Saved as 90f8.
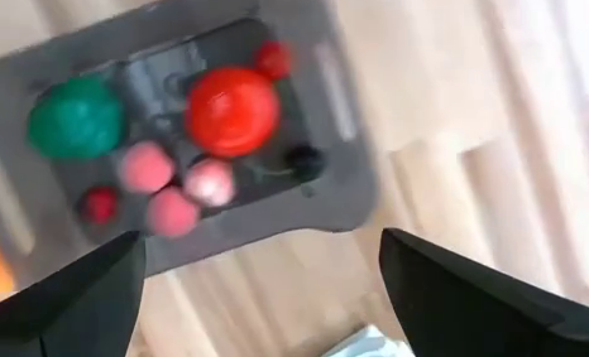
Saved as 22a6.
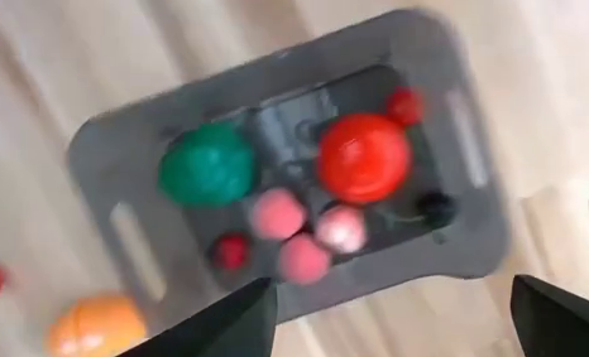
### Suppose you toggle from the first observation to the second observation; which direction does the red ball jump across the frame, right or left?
right

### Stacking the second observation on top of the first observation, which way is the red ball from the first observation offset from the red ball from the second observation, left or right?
left

